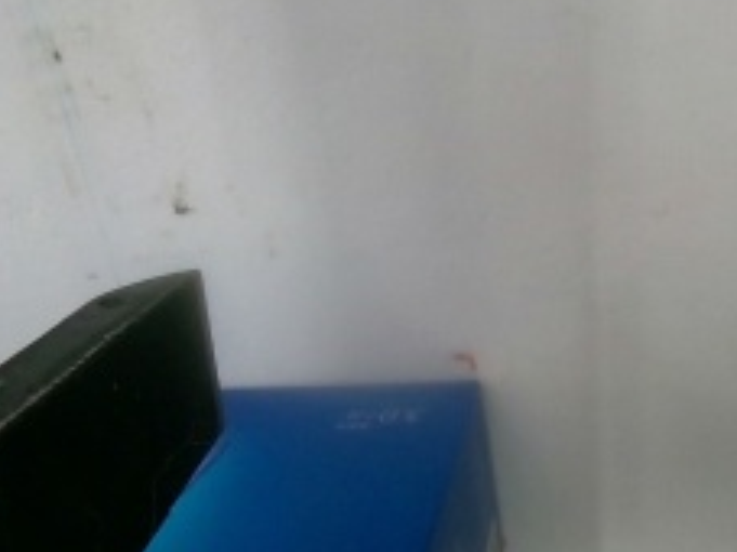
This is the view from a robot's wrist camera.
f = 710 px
How far is the blue box at (339,530) from me, looking through this camera? No need to be exact. Write numbers in words.
Nine inches
How far is point (449,501) from me, looking through this camera? No need to be exact. Write numbers in words.
Nine inches
How far is point (267,37) from me, looking through this camera? No need to be exact. Write numbers in words.
Eleven inches
How far is point (673,326) from me, looking through this camera? No need to be exact. Write numbers in words.
Eleven inches
How far is point (251,501) from me, looking through this camera? No need to be exact. Write numbers in words.
Ten inches
How far is point (290,365) from me, looking through this camera? No need to be exact. Write numbers in words.
Thirteen inches
